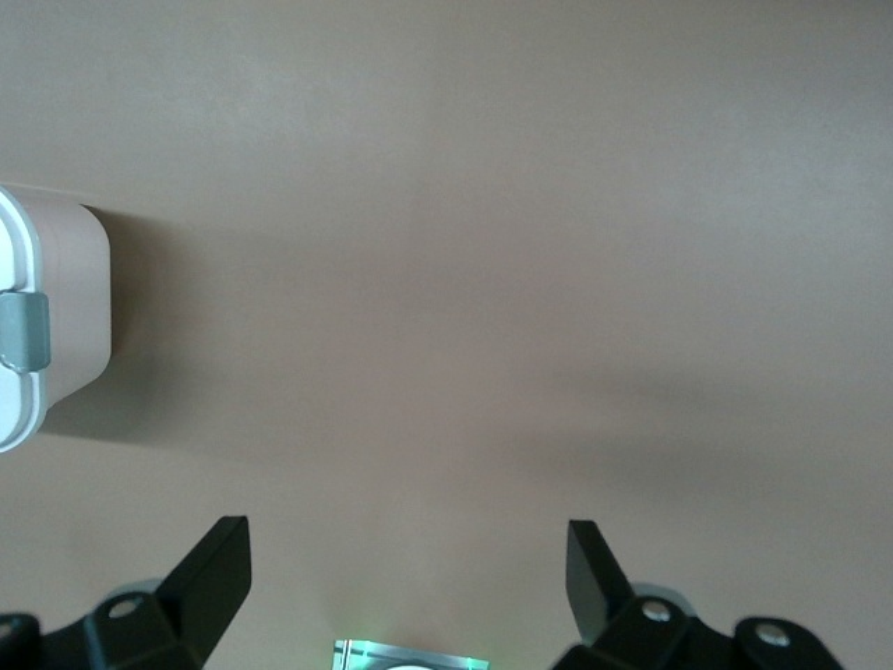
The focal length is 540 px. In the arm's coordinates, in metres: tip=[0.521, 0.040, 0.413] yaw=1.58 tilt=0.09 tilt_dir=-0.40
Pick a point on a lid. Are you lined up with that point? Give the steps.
Lid: pixel (23, 303)
Where the gripper would land: (449, 315)
Offset right in the image ≈ -0.327 m
Offset up in the image ≈ 0.040 m
Image right, in the arm's axes = (cos(yaw), sin(yaw)) = (cos(1.58), sin(1.58)) = (-0.009, 1.000)
Image up, in the arm's axes = (-sin(yaw), cos(yaw)) = (-1.000, -0.009)
Move = offset right · image right + offset up · image up = -0.327 · (-0.009, 1.000) + 0.040 · (-1.000, -0.009) = (-0.037, -0.327) m
Goal = tip + move = (0.521, 0.040) + (-0.037, -0.327) = (0.484, -0.287) m
Length of the move = √((-0.037)² + (-0.327)²) = 0.329 m
Lined up (within 0.02 m)? 0.329 ≥ 0.02, so no
